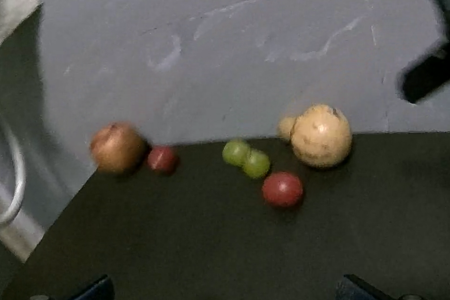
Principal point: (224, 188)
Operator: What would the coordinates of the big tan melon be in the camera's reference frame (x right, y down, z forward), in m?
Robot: (0.074, -0.043, 0.257)
